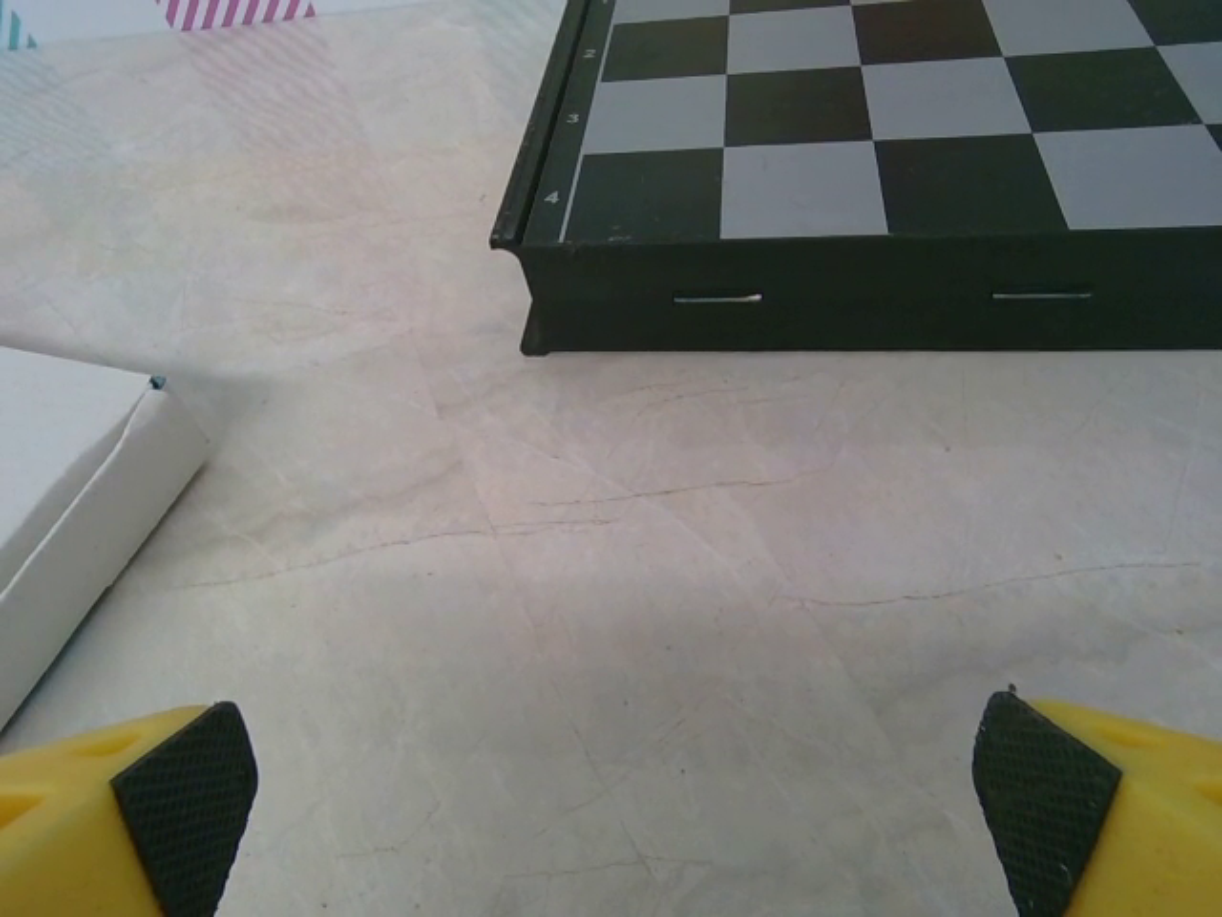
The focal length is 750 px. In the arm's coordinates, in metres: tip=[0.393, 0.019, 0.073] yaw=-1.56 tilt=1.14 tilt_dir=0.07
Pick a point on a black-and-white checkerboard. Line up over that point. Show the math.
Black-and-white checkerboard: at (722, 119)
Going straight down, the gripper lands at: (653, 853)
Error right in the image ~ 0.031 m
Error up in the image ~ 0.181 m
Image right, in the arm's axes = (cos(yaw), sin(yaw)) = (cos(-1.56), sin(-1.56)) = (0.011, -1.000)
Image up, in the arm's axes = (-sin(yaw), cos(yaw)) = (1.000, 0.011)
Move = error right * image right + error up * image up = 0.031 * (0.011, -1.000) + 0.181 * (1.000, 0.011) = (0.181, -0.029) m
Goal = tip + move = (0.393, 0.019) + (0.181, -0.029) = (0.574, -0.010) m
Distance to move = sqrt(0.181**2 + (-0.029)**2) = 0.183 m
Already lined up (within 0.02 m)? 0.183 >= 0.02, so no
